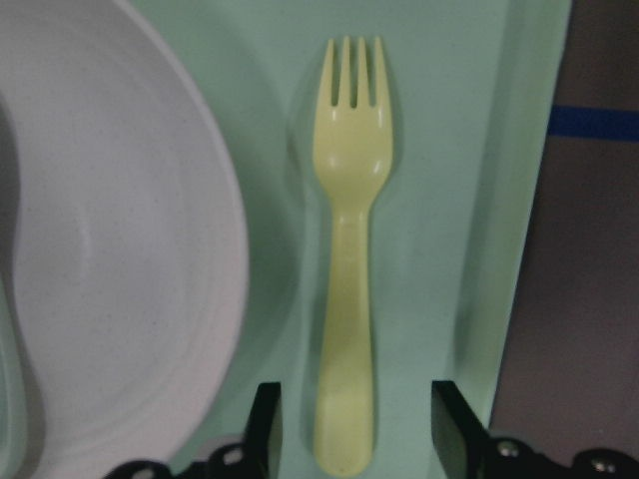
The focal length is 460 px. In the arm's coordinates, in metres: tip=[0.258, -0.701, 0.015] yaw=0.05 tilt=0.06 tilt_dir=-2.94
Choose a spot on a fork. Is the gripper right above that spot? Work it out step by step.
Fork: at (353, 129)
Going straight down, the gripper lands at: (355, 387)
Offset right in the image ≈ 0.001 m
Offset up in the image ≈ 0.096 m
Image right, in the arm's axes = (cos(yaw), sin(yaw)) = (cos(0.05), sin(0.05)) = (0.999, 0.050)
Image up, in the arm's axes = (-sin(yaw), cos(yaw)) = (-0.050, 0.999)
Move = offset right * image right + offset up * image up = 0.001 * (0.999, 0.050) + 0.096 * (-0.050, 0.999) = (-0.004, 0.096) m
Goal = tip + move = (0.258, -0.701) + (-0.004, 0.096) = (0.254, -0.605) m
Distance to move = sqrt((-0.004)^2 + 0.096^2) = 0.096 m
Lined up (within 0.02 m)? 0.096 >= 0.02, so no
